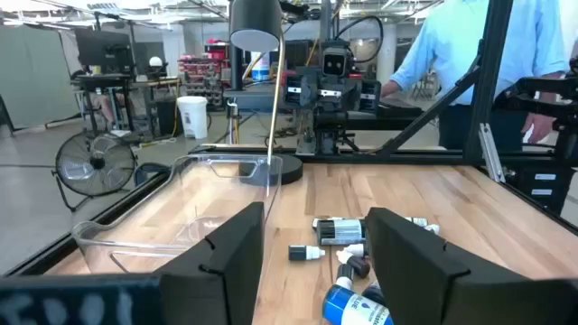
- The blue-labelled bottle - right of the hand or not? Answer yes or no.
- Yes
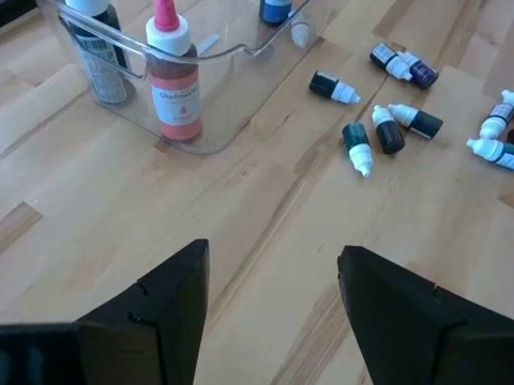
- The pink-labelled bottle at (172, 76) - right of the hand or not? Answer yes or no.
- No
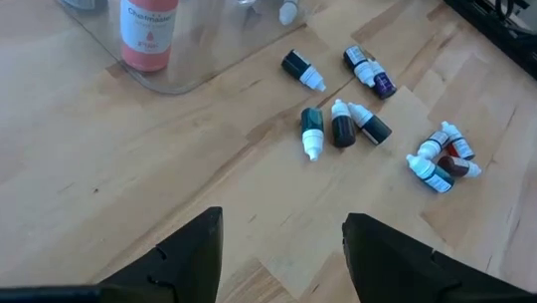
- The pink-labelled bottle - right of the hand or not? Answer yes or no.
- No
